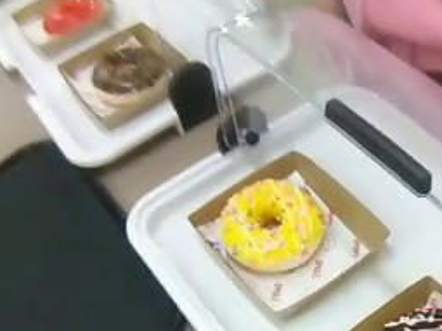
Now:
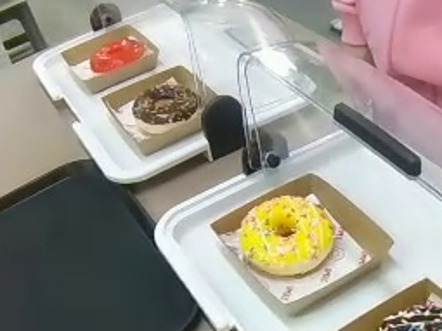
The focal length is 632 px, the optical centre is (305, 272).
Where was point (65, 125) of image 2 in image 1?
[20, 99]
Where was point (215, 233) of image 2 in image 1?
[193, 225]
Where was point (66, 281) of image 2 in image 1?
[37, 281]
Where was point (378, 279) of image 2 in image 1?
[374, 272]
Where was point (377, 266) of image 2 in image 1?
[372, 257]
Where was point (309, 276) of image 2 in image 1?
[299, 271]
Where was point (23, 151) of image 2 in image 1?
out of view
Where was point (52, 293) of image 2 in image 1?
[23, 295]
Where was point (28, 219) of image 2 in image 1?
out of view
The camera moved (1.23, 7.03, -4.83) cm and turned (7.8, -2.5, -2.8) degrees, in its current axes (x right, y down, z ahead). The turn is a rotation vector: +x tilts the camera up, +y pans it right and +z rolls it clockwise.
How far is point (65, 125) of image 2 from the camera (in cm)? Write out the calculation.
Same point in image 1: (20, 99)
Lens distortion: too large to triangulate
Depth ≈ 89.8 cm
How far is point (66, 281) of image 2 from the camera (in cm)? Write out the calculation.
Same point in image 1: (37, 281)
Lens distortion: too large to triangulate
Depth ≈ 67.2 cm
